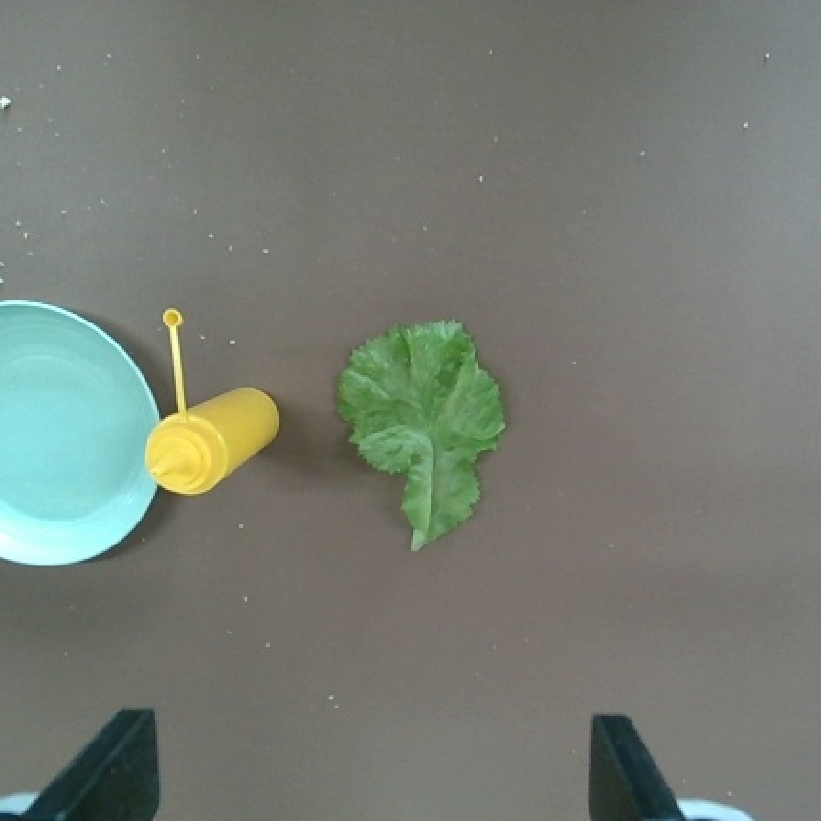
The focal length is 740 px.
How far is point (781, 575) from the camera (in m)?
0.571
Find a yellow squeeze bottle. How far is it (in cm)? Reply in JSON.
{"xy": [198, 444], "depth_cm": 41.3}
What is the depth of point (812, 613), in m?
0.577
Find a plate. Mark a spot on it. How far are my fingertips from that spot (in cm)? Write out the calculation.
Where the fingertips would meet: pixel (381, 732), depth ~ 16.4 cm
Plate: pixel (27, 412), depth ~ 56.0 cm
Forward = object depth - fingertip depth = 56.0 - 16.4 = 39.6 cm
Right of the fingertips ~ -29.5 cm
Down from the fingertips ~ -9.8 cm
Distance = sqrt(forward**2 + right**2 + down**2) = sqrt(39.6**2 + (-29.5)**2 + (-9.8)**2) = 50.3 cm
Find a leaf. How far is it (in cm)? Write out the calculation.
Position in the image: (418, 400)
Edges: (383, 337), (474, 503)
Apparent size = sqrt((474 - 383)**2 + (503 - 337)**2) = 189 px
Physical size ~ 14.1 cm
Depth = focal length * physical size / apparent size = 740 * 14.1 / 189 = 55.2 cm
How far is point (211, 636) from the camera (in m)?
0.596
